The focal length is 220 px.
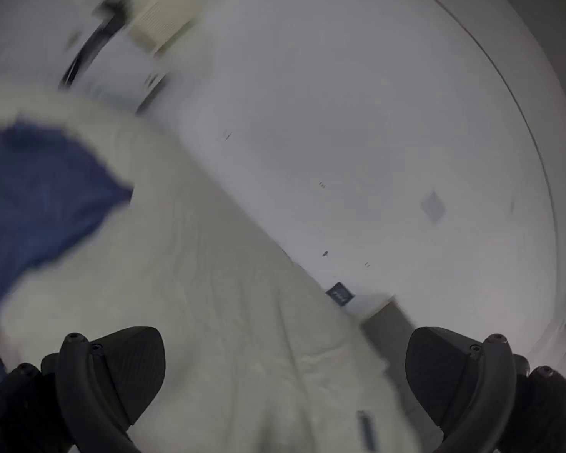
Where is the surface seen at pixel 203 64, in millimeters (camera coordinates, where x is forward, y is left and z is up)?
(1121, 524, 1066)

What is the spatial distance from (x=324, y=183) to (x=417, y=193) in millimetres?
695

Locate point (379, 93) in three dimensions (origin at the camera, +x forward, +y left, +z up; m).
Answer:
(1.209, -0.651, 0.891)

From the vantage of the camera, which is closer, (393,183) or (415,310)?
(393,183)

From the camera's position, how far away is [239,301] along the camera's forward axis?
0.583m

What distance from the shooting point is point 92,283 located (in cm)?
24.6

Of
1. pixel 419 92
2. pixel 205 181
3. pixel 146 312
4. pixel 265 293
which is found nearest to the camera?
pixel 146 312

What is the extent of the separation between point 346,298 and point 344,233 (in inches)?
18.93

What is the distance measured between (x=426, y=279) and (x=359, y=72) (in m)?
1.623

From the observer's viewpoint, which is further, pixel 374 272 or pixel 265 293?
pixel 374 272

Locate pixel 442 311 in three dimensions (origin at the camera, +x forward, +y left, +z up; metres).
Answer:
(1.538, -1.434, -0.773)

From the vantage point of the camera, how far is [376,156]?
4.276 ft

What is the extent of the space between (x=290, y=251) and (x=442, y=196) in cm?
122.3

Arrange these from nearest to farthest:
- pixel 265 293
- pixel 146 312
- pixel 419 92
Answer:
pixel 146 312, pixel 265 293, pixel 419 92

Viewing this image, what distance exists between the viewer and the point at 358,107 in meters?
1.229

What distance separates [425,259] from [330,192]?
0.937 meters

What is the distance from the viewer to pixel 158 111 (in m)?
1.168

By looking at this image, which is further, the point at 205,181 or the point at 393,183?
the point at 393,183

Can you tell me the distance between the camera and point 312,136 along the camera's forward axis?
1.262 meters

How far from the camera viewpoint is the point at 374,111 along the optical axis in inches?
48.71

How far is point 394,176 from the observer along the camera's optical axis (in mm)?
1333

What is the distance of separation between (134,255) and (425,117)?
1809 mm

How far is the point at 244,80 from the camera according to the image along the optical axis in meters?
1.165
